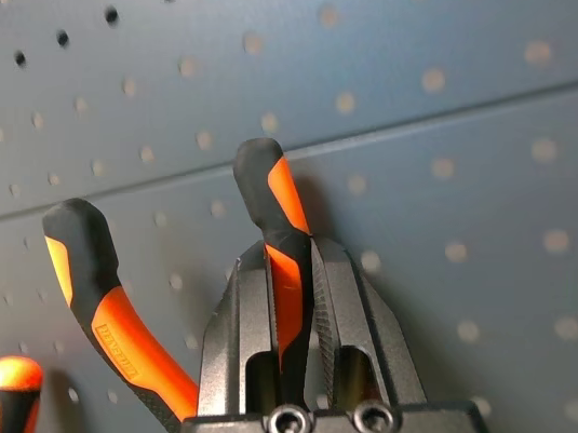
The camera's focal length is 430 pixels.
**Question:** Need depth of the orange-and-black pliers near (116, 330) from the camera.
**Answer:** 3.9 inches

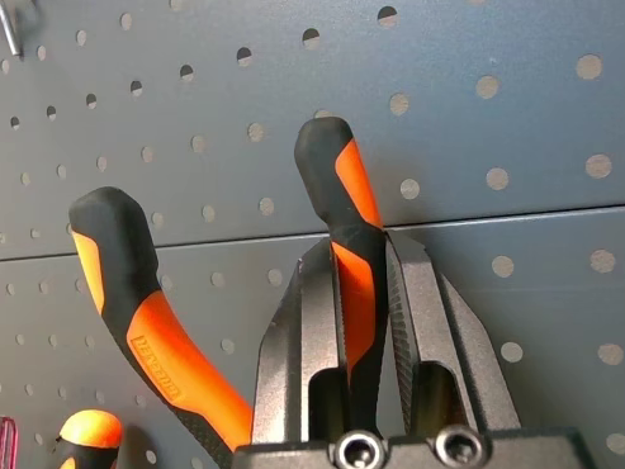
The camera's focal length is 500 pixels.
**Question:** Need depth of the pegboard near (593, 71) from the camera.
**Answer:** 4.3 inches

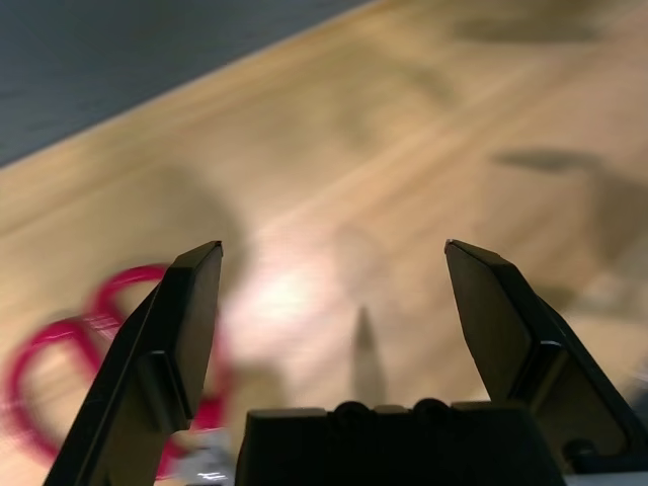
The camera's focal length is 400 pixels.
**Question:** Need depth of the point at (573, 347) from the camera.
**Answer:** 3.0 inches

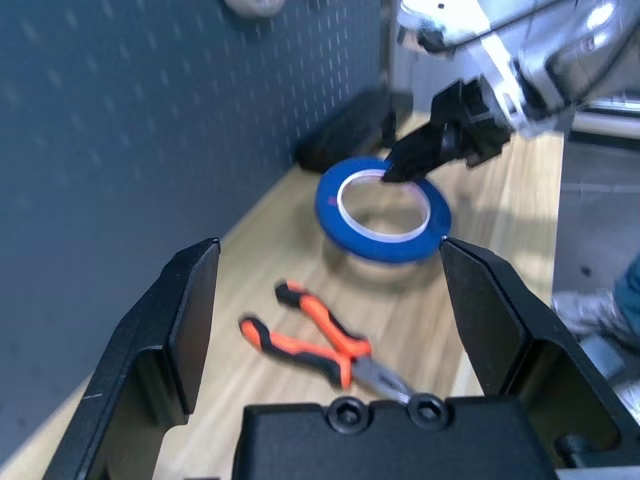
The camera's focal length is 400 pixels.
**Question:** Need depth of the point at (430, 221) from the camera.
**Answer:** 13.8 inches

